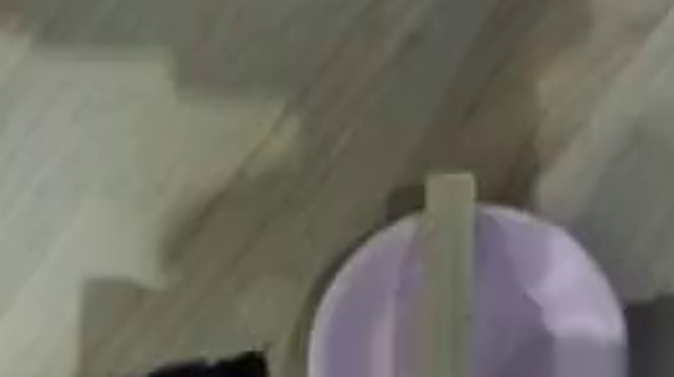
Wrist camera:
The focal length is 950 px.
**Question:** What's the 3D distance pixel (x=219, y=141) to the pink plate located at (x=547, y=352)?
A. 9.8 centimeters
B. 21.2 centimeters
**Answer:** A

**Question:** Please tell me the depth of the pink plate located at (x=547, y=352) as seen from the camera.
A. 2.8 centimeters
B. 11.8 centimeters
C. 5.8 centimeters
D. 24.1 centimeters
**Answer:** D

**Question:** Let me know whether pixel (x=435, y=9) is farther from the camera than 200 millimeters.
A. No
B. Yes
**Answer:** B

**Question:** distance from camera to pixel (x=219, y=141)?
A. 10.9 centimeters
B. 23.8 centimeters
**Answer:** B

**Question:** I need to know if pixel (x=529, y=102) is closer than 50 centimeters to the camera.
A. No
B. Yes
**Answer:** B

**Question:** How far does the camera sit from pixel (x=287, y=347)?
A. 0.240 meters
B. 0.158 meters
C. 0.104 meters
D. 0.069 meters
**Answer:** A

